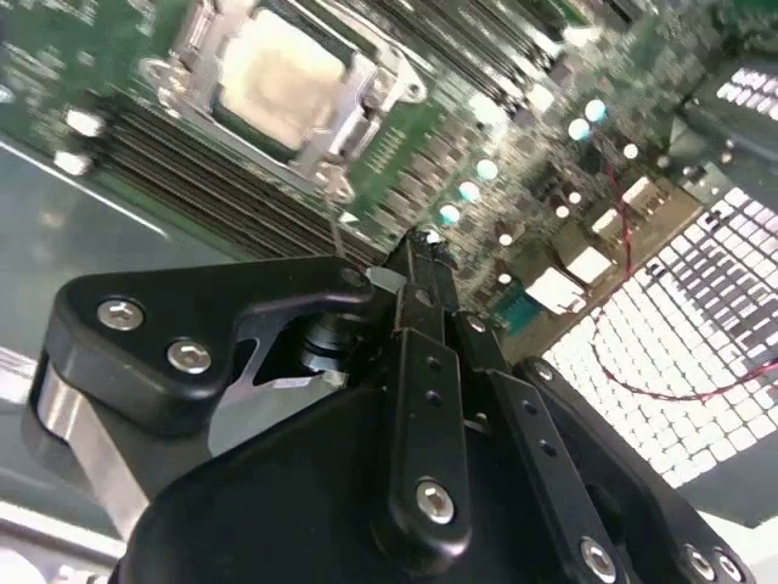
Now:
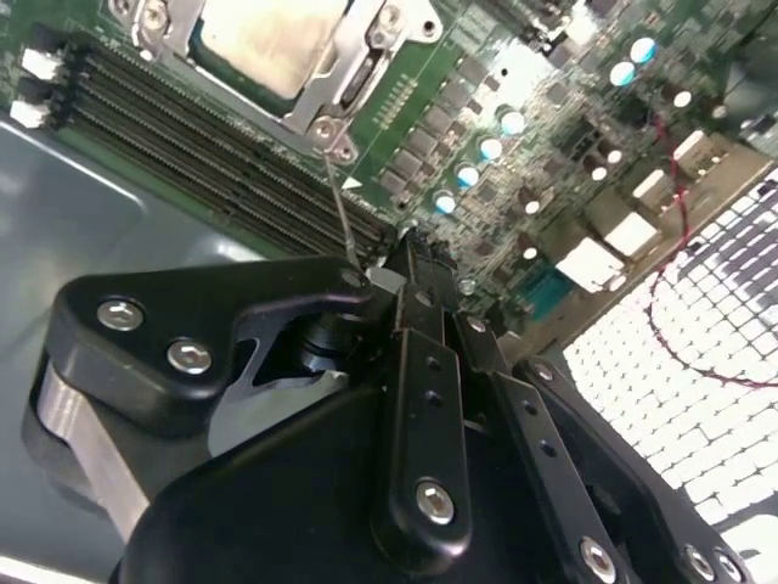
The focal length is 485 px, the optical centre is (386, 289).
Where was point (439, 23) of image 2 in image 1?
[423, 87]
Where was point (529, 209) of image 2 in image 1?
[502, 241]
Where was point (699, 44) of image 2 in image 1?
[645, 105]
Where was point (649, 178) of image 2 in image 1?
[605, 216]
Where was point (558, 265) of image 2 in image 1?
[528, 290]
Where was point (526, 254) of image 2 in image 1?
[502, 279]
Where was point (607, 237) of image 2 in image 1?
[569, 266]
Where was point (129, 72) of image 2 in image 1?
[158, 126]
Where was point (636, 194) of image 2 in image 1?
[595, 228]
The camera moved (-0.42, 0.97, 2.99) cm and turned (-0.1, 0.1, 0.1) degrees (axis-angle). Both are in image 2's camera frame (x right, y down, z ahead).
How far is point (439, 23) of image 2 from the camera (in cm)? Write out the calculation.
In image 1: (423, 87)
Lens distortion: small
With the camera's turn undone = (423, 87) rotated by (0.1, -0.1, -0.1) degrees = (422, 86)
Parallax in y = 86 − 23 = 63 px
Pixels from centre = 86 − 289 = -203 px
Depth = (focal length × move down − pixels from centre × move ahead) ÷ parallax = (485 × 0.97 − (-203) × 2.99) ÷ 63 = (470.45 − (-606.97)) ÷ 63 = 1077.42 ÷ 63 = 17.1 cm
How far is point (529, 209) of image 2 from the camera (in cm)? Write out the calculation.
In image 1: (502, 241)
Lens distortion: small
With the camera's turn undone = (502, 241) rotated by (0.1, -0.1, -0.1) degrees = (501, 240)
Parallax in y = 240 − 209 = 31 px
Pixels from centre = 240 − 289 = -49 px
Depth = (focal length × move down − pixels from centre × move ahead) ÷ parallax = (485 × 0.97 − (-49) × 2.99) ÷ 31 = (470.45 − (-146.51)) ÷ 31 = 616.96 ÷ 31 = 19.9 cm
